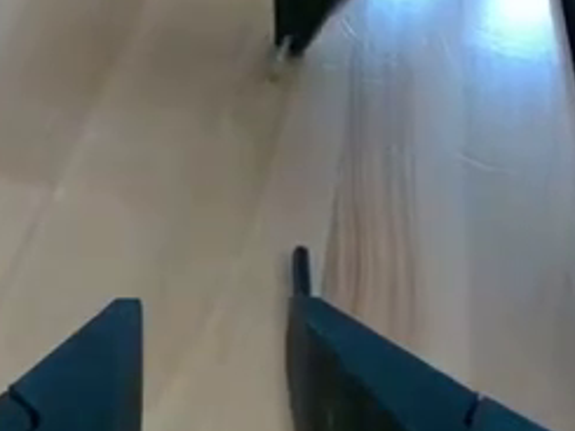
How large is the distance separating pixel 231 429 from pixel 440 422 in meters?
0.151

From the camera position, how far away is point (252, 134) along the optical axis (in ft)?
0.978

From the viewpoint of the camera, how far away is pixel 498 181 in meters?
0.310

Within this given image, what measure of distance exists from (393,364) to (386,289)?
0.586ft

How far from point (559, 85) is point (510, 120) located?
0.133 ft

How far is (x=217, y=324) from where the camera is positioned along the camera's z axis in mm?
236

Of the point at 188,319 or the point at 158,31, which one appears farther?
the point at 158,31

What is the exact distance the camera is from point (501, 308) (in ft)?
0.880

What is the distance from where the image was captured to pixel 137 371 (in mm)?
90

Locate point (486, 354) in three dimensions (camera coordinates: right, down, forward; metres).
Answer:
(0.059, 0.043, 0.254)

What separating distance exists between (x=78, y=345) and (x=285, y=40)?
264 mm

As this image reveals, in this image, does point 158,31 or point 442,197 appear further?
point 158,31

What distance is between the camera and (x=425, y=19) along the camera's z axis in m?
0.379

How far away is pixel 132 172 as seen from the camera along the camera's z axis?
0.270m

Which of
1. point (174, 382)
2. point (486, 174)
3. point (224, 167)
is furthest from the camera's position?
point (486, 174)

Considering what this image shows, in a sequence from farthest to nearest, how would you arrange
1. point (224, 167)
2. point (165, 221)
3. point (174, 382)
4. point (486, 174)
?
point (486, 174) → point (224, 167) → point (165, 221) → point (174, 382)

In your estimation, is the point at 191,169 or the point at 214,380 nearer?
the point at 214,380

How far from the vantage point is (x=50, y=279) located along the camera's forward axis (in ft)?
0.759

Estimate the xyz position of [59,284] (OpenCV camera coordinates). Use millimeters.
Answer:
(-71, 22, 231)

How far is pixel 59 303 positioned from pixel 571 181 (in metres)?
0.202

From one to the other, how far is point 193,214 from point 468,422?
0.651 feet

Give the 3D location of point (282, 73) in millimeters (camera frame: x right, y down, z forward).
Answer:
(-3, -60, 328)

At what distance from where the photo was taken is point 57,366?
79mm
